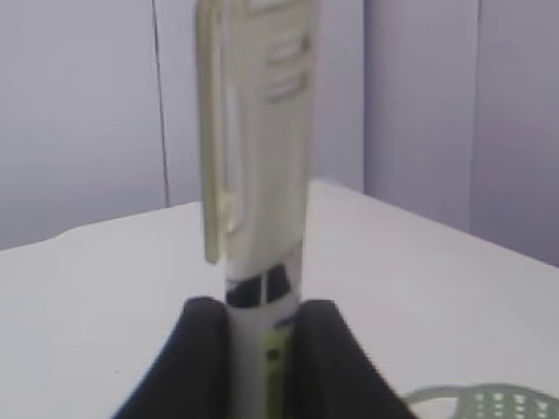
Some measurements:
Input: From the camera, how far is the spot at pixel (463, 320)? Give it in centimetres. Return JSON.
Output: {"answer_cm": 73.6}
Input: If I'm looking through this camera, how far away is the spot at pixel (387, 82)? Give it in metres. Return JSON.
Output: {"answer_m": 1.258}
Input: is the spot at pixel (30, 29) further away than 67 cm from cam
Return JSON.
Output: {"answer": true}
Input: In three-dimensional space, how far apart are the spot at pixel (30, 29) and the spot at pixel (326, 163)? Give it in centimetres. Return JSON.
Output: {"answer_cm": 55.0}
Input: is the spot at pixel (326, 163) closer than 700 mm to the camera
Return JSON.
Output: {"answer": false}
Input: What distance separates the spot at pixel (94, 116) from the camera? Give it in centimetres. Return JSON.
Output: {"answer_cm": 100.4}
